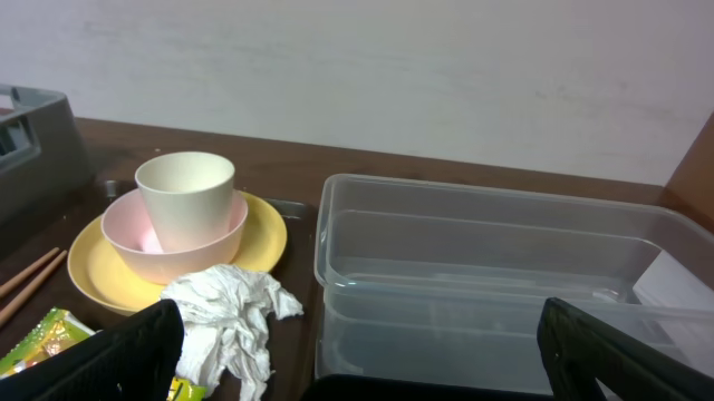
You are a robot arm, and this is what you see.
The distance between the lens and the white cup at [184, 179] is 32cm.
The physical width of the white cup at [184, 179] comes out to 7cm.
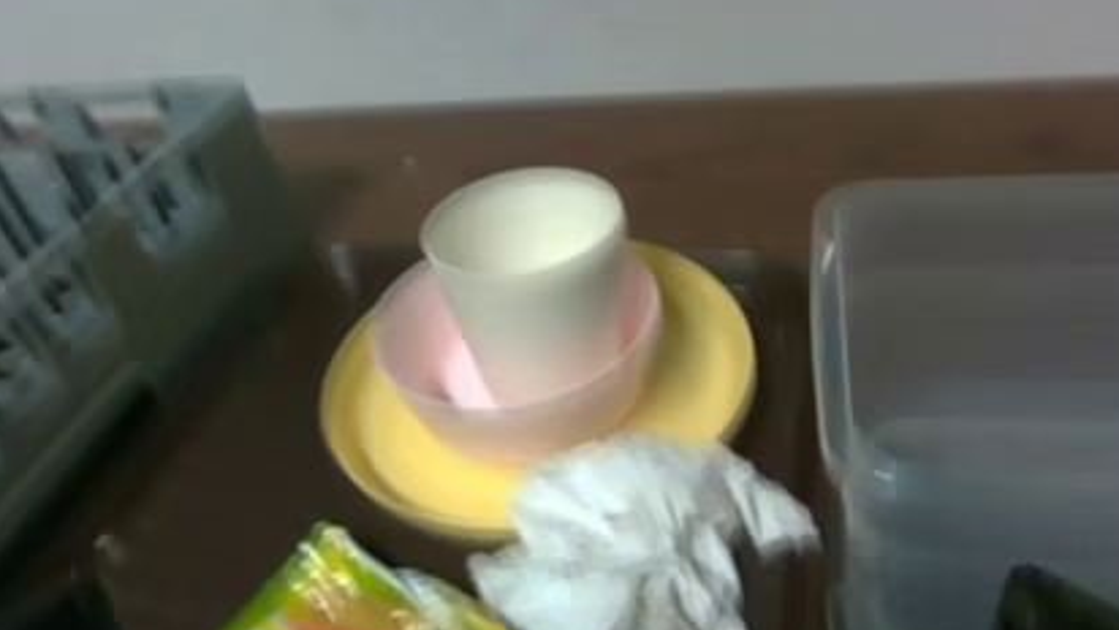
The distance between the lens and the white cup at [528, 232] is 36cm.
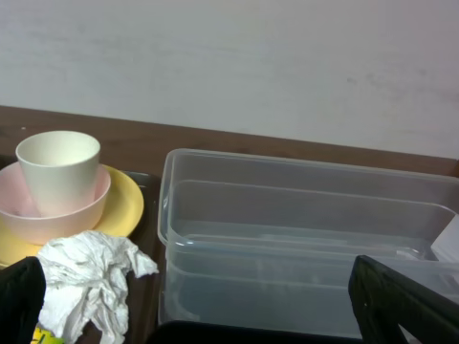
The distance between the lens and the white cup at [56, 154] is 32cm.
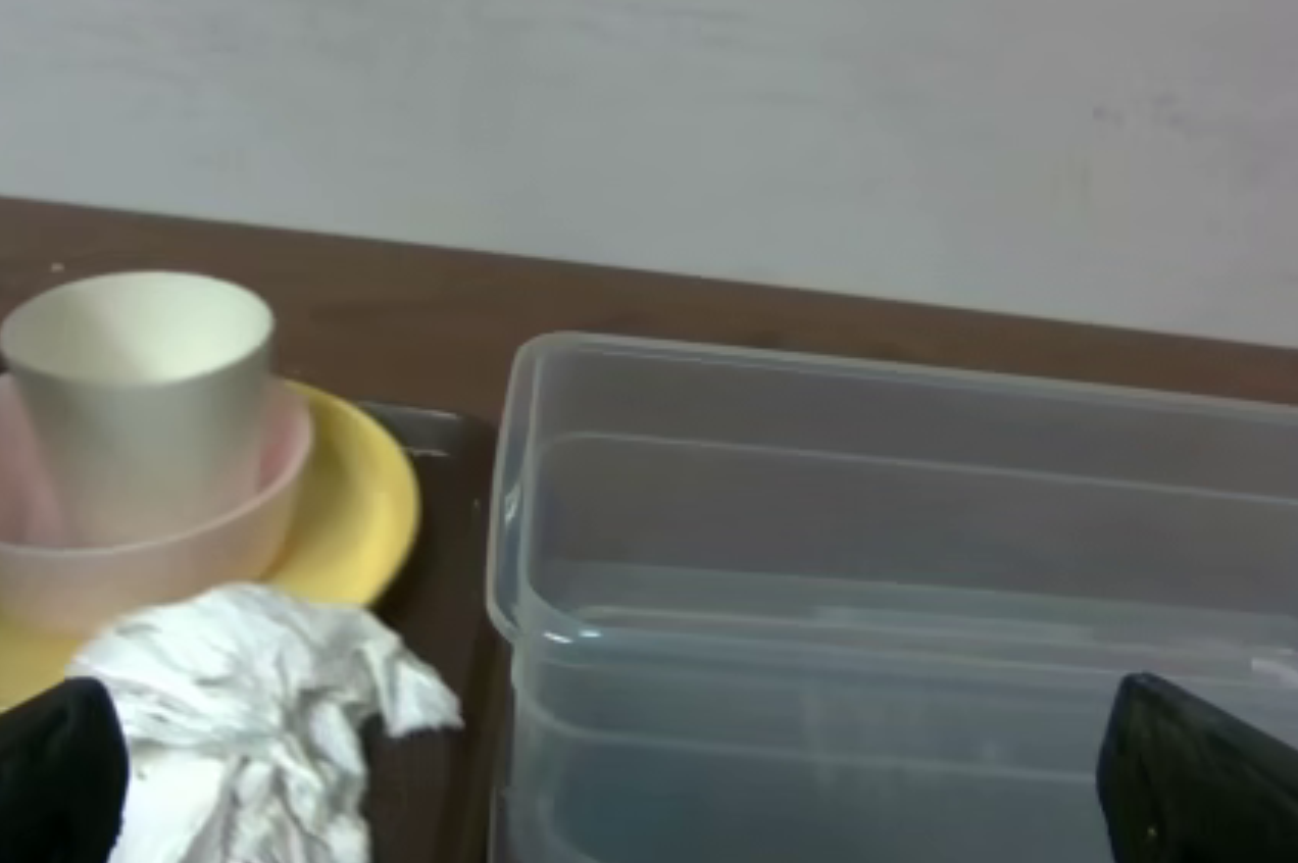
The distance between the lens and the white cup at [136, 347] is 32cm.
